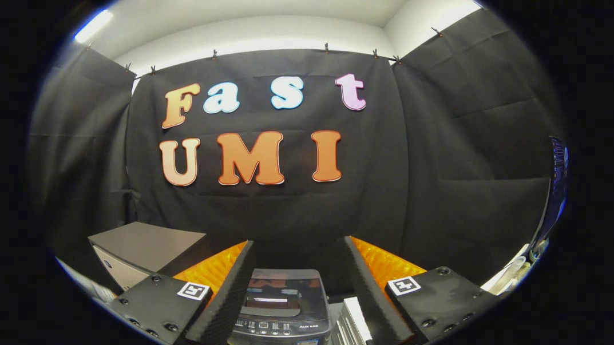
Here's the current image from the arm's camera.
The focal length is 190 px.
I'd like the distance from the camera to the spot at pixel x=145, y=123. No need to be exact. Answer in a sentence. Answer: The spot at pixel x=145, y=123 lies at roughly 95 centimeters from the camera.
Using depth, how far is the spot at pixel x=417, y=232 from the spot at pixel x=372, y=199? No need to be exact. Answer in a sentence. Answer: From the spot at pixel x=417, y=232 to the spot at pixel x=372, y=199 it is 47 centimeters.
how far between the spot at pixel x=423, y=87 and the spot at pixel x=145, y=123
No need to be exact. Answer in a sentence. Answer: The segment joining the spot at pixel x=423, y=87 and the spot at pixel x=145, y=123 has a length of 206 centimeters.
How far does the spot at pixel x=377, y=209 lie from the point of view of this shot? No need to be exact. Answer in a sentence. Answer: The photo places the spot at pixel x=377, y=209 at a depth of 110 centimeters.
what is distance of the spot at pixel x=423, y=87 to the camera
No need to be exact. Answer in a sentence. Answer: The distance from the camera to the spot at pixel x=423, y=87 is 104 centimeters.
